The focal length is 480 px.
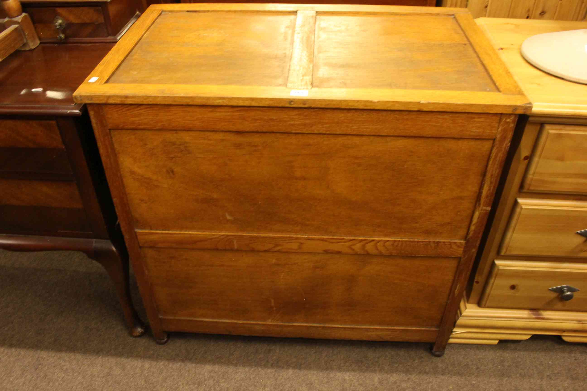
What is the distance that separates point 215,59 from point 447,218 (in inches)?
23.6

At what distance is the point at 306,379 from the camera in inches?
50.2

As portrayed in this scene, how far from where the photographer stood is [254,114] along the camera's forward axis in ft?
2.95

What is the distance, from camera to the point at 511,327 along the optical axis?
1299mm

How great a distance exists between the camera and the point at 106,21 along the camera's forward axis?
1.21 meters

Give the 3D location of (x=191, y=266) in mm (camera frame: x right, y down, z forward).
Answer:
(-250, 174, 1171)

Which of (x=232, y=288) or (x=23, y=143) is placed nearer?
(x=23, y=143)

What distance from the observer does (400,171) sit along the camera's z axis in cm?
96

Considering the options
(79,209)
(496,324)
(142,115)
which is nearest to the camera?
(142,115)

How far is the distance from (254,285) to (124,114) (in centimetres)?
53

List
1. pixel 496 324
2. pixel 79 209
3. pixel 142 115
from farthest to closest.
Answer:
pixel 496 324, pixel 79 209, pixel 142 115

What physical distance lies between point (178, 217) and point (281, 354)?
0.53 m

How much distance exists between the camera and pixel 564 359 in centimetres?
132

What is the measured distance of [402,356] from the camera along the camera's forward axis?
4.36 feet

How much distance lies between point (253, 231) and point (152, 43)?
480 millimetres

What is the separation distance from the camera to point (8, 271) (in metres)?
1.59

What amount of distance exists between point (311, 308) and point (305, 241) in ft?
0.80

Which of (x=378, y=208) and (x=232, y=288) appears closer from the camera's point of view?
(x=378, y=208)

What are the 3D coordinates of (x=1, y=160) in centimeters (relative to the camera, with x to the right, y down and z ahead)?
(-63, -8, 103)

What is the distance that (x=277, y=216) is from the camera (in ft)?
3.45

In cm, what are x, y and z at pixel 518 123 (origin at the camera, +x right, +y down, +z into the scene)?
(46, -15, 98)

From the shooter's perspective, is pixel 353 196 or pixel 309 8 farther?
pixel 309 8

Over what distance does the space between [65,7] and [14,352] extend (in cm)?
94
